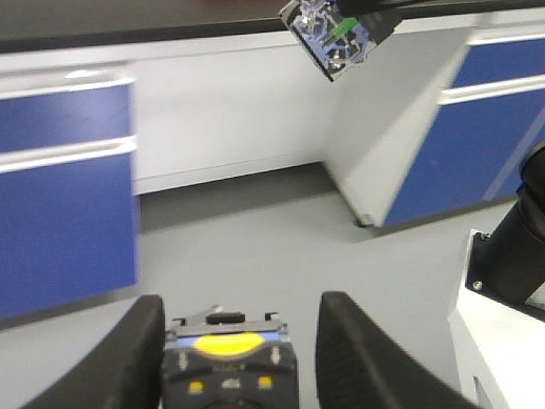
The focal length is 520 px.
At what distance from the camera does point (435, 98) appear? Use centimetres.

About 124.4 cm

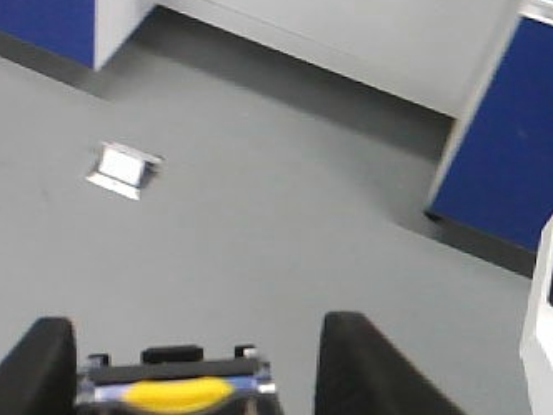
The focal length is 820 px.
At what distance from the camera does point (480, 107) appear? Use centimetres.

About 134.1 cm

